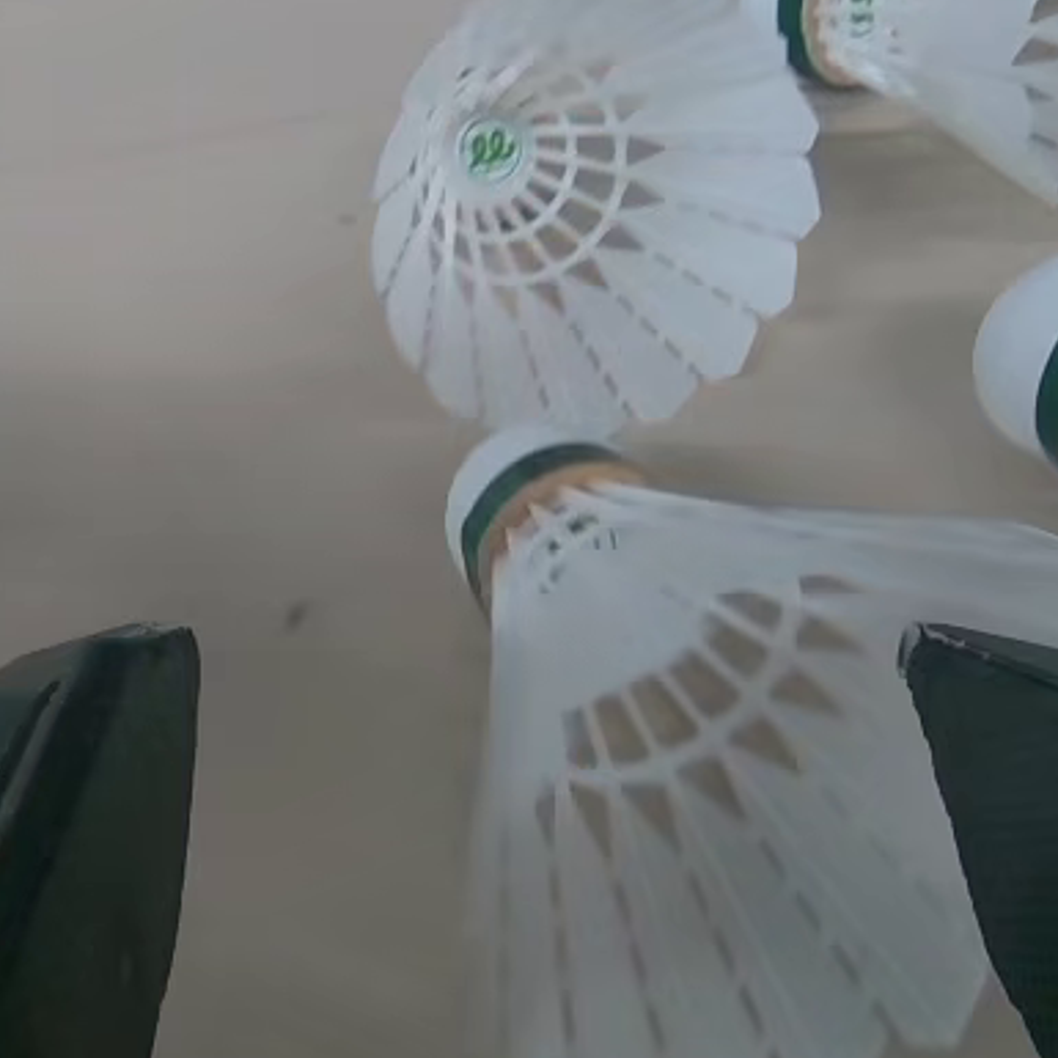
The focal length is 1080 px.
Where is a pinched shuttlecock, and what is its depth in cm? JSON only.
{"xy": [594, 190], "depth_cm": 16.6}
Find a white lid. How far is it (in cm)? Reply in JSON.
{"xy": [1029, 317], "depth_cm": 13.4}
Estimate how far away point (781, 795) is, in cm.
11.6
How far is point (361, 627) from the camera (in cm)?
15.0
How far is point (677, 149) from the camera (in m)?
0.16
